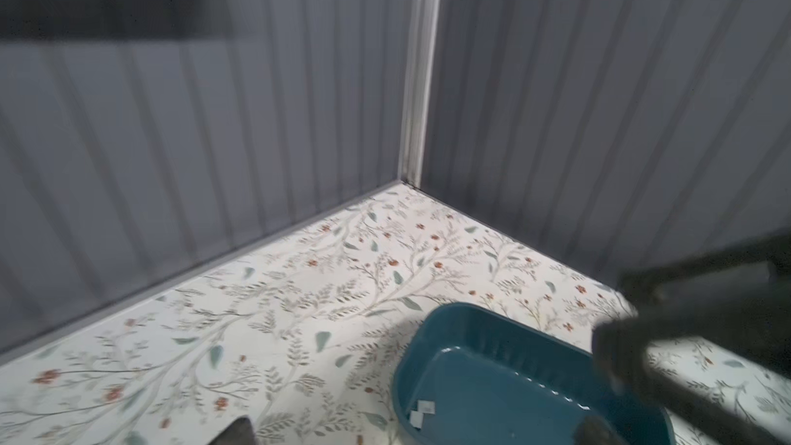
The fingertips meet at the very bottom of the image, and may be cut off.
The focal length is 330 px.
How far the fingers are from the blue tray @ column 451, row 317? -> 29.7 cm
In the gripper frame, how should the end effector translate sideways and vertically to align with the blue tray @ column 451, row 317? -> right 4.8 cm, down 15.5 cm
